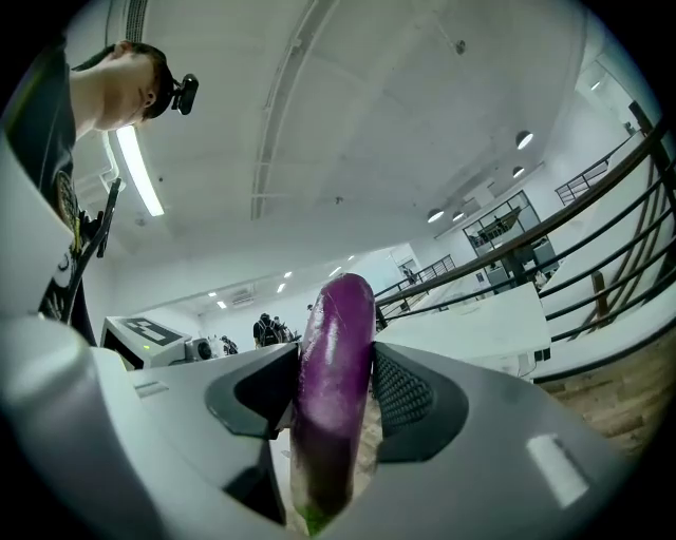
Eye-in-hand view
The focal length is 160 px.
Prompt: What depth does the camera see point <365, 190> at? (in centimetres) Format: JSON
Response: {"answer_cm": 413.1}

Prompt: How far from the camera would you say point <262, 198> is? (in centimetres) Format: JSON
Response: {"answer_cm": 278.2}

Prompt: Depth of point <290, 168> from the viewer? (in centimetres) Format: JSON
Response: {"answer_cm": 260.5}

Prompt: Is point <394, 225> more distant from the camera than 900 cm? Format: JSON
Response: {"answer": false}

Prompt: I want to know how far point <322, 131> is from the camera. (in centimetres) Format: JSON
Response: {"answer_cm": 217.0}

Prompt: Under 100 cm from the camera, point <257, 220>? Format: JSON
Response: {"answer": false}

